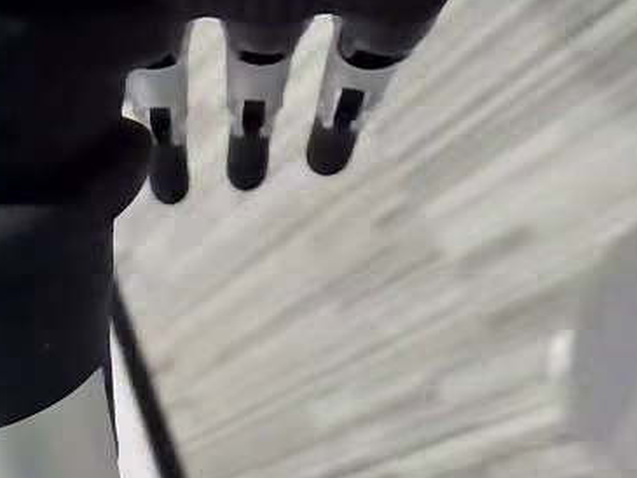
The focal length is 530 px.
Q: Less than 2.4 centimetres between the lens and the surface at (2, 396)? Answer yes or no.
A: No.
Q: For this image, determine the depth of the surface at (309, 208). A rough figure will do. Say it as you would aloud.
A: Eighty centimetres.
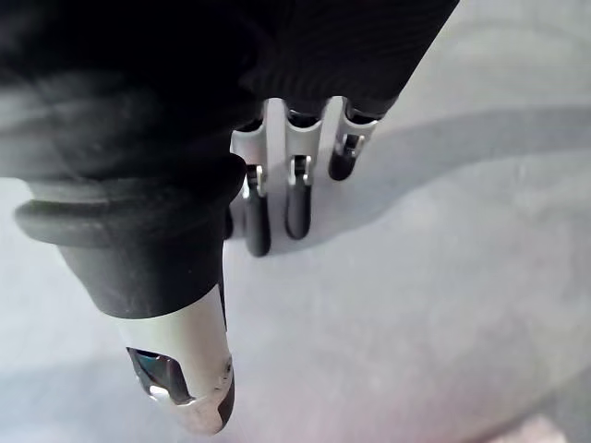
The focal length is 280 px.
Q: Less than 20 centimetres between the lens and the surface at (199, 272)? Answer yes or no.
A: Yes.
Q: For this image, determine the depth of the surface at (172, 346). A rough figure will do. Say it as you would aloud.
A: Seven centimetres.
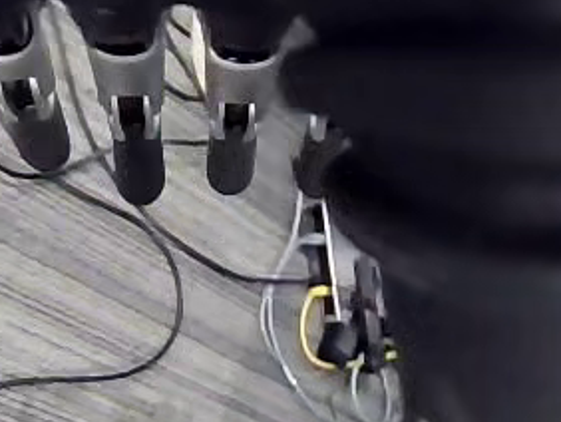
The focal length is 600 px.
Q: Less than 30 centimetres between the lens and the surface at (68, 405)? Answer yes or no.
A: No.
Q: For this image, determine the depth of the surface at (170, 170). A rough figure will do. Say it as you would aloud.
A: Seventy-three centimetres.
